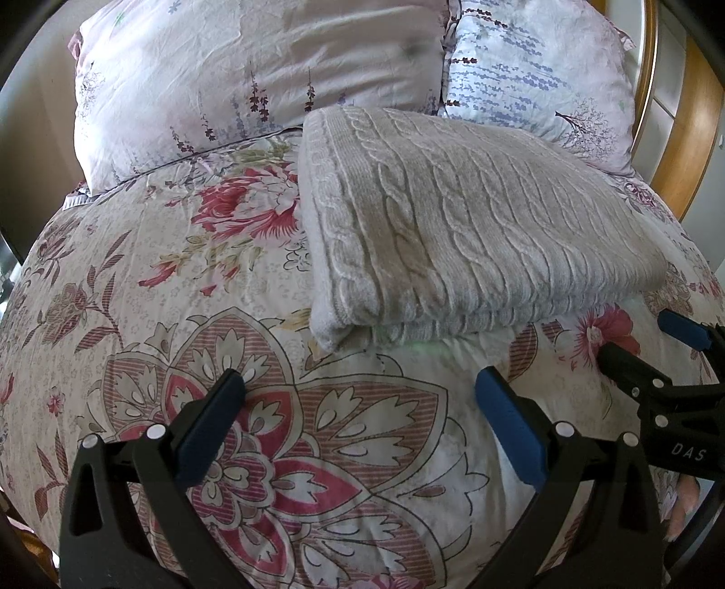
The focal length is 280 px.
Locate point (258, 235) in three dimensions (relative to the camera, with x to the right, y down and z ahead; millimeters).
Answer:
(-65, -38, 166)

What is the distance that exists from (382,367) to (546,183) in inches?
5.65

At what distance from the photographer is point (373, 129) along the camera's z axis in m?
0.148

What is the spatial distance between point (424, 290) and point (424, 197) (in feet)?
0.150

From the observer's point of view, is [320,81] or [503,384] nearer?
[503,384]

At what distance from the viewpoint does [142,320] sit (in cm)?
12.6

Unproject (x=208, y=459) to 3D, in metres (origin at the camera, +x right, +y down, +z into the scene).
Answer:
(-0.048, 0.052, 0.068)

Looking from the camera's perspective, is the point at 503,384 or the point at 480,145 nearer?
the point at 503,384

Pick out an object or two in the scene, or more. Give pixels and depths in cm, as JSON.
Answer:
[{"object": "floral bedspread", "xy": [135, 317], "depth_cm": 12.8}]

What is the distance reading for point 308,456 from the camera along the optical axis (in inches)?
3.54

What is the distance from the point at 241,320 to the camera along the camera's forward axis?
0.126m

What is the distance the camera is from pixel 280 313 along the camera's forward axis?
12.8 cm

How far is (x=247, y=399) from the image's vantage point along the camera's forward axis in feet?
0.338

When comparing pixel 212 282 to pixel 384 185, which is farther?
pixel 212 282

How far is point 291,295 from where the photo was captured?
135mm

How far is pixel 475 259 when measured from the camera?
0.343 ft

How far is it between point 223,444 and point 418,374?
0.280ft

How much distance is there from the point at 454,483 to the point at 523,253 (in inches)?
3.84
